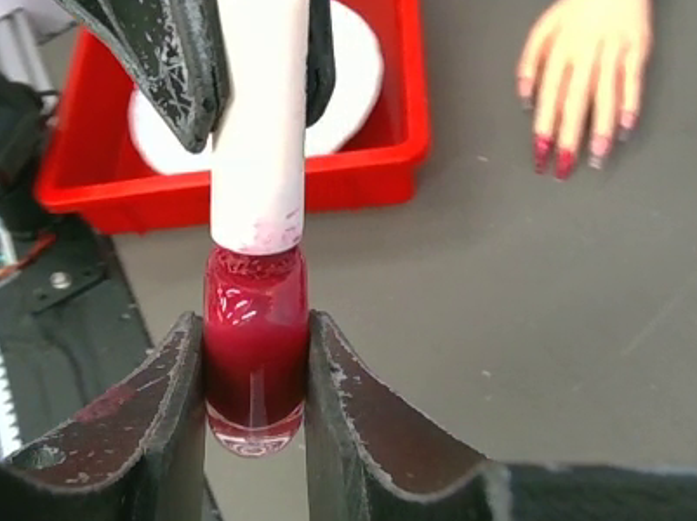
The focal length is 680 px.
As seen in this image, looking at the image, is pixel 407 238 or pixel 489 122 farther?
pixel 489 122

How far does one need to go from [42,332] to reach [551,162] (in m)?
0.410

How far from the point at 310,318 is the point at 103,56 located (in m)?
0.536

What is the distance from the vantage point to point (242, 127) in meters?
0.109

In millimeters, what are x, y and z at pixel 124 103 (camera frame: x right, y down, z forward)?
(-207, -145, 607)

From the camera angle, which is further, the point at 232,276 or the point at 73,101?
the point at 73,101

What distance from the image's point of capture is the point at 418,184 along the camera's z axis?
528 mm

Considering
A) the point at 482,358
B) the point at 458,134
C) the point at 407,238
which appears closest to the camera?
the point at 482,358

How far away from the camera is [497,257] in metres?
0.486

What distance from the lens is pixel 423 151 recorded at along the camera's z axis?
44.7 centimetres

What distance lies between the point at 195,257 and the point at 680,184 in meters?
0.354

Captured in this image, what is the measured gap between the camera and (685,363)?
43.1cm

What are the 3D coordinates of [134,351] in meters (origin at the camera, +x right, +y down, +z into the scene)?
(-0.159, 0.068, 0.497)

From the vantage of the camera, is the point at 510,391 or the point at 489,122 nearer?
the point at 510,391

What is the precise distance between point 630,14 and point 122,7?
1.634ft

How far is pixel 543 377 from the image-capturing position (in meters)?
0.441

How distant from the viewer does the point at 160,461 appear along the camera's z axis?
76mm

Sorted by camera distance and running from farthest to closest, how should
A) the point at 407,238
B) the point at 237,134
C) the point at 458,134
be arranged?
1. the point at 458,134
2. the point at 407,238
3. the point at 237,134

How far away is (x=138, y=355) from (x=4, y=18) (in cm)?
48.8

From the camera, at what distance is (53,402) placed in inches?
19.05

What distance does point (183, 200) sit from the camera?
49.5 centimetres

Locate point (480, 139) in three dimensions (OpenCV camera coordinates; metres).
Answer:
(0.101, -0.094, 0.537)

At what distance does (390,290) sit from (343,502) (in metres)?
0.407
